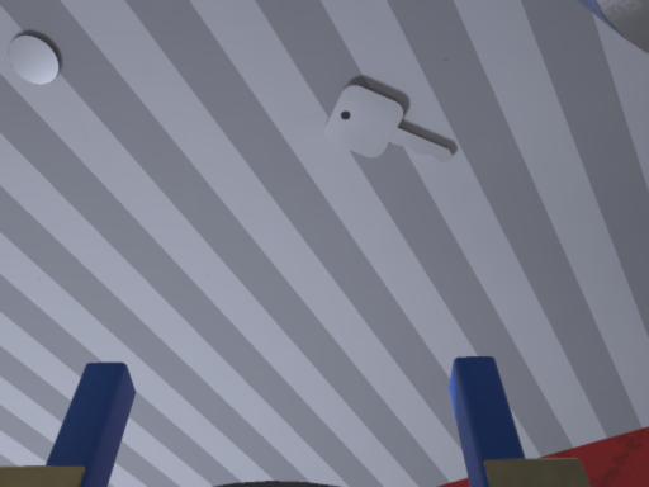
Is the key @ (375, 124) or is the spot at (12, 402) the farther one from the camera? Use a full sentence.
Between the key @ (375, 124) and the spot at (12, 402), the object deeper in the scene is the spot at (12, 402).
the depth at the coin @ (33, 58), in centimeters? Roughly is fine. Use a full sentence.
The coin @ (33, 58) lies at roughly 22 centimetres from the camera.
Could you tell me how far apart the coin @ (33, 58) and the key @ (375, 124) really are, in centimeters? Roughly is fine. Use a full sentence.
Measured point to point, the coin @ (33, 58) and the key @ (375, 124) are 14 centimetres apart.
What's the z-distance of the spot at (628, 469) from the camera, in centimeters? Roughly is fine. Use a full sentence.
From the viewpoint of this photo, the spot at (628, 469) is 169 centimetres away.
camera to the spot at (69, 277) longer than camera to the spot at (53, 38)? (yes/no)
yes
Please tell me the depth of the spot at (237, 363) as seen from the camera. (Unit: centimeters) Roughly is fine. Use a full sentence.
The spot at (237, 363) is at a depth of 33 centimetres.
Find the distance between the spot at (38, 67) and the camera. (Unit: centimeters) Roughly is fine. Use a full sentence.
The depth of the spot at (38, 67) is 23 centimetres.
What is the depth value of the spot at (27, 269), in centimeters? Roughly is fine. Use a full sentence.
Judging by eye, the spot at (27, 269) is 29 centimetres from the camera.
